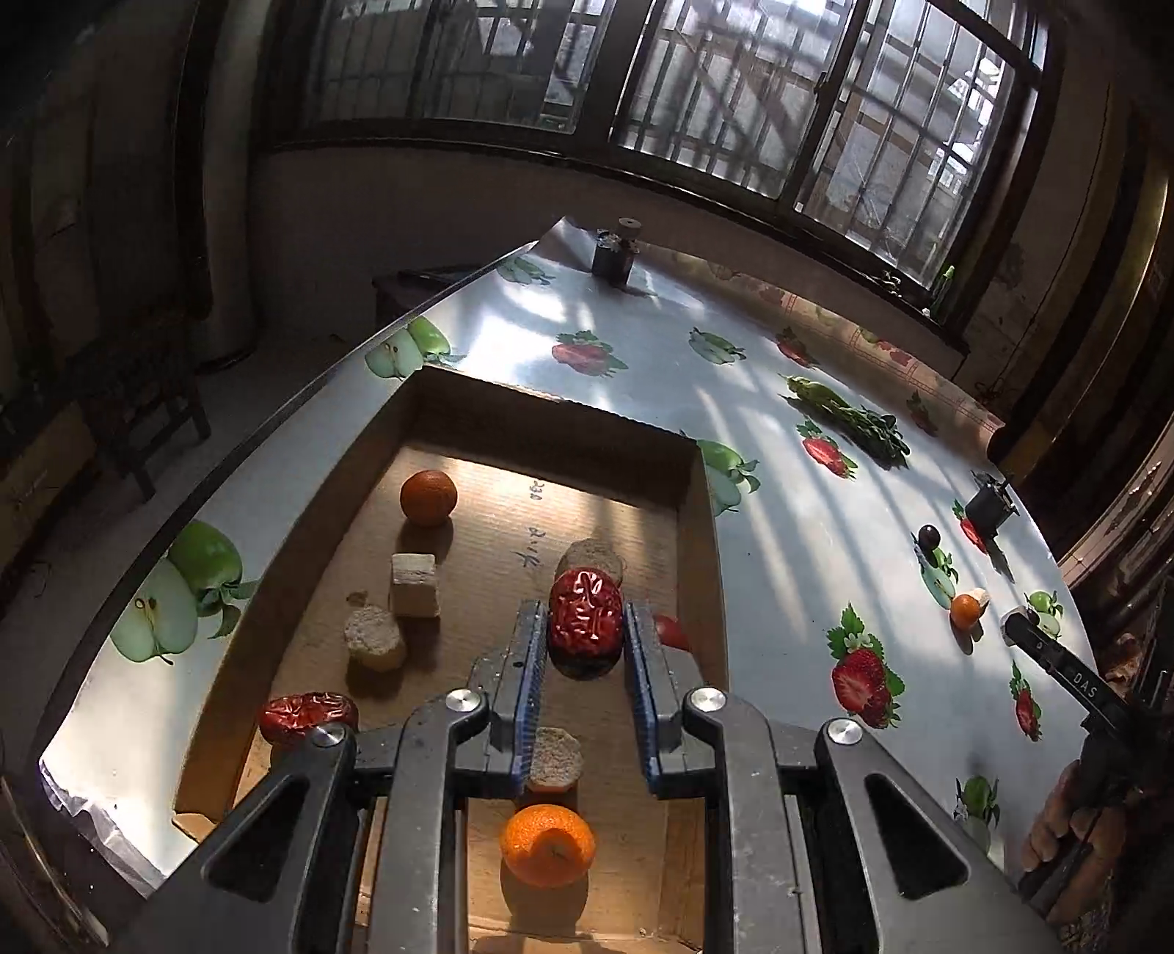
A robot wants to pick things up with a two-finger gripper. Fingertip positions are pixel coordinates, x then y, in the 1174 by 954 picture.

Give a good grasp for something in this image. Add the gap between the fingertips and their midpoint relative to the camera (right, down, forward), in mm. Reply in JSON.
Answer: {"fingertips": [[344, 582], [467, 654]], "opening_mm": 70, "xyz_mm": [-85, 57, 192]}

